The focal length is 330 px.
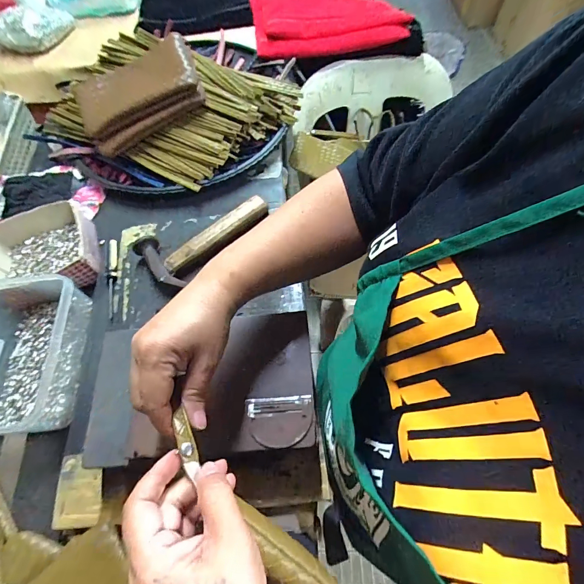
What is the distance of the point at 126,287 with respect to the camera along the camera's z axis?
19.38 inches

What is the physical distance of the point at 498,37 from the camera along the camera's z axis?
5.728 feet

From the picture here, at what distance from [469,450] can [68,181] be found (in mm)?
731

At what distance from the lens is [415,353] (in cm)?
20.7

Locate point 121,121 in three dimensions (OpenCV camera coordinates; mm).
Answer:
(-284, -283, 553)

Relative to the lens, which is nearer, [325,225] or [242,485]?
[325,225]

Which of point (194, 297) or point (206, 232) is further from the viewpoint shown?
point (206, 232)

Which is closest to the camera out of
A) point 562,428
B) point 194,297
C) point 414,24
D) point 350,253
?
point 562,428

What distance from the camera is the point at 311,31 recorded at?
711mm

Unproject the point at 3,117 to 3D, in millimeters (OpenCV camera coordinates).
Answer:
(-547, -330, 629)

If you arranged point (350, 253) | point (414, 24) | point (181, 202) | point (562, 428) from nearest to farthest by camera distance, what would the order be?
1. point (562, 428)
2. point (350, 253)
3. point (181, 202)
4. point (414, 24)

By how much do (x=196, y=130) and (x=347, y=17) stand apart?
1.416ft

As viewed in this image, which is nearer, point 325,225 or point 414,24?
point 325,225

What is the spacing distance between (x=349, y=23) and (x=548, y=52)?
670mm

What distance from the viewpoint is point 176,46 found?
53.2cm

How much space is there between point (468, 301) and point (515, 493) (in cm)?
9.3

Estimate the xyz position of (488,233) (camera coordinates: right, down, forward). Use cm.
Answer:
(10.7, -3.2, 18.1)

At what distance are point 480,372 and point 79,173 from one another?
70.1 centimetres

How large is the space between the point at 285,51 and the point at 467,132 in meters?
0.684

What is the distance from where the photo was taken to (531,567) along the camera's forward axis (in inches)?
5.38

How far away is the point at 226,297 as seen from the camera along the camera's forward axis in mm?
254

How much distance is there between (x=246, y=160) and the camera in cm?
58.3

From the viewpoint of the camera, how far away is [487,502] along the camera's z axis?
0.159 metres
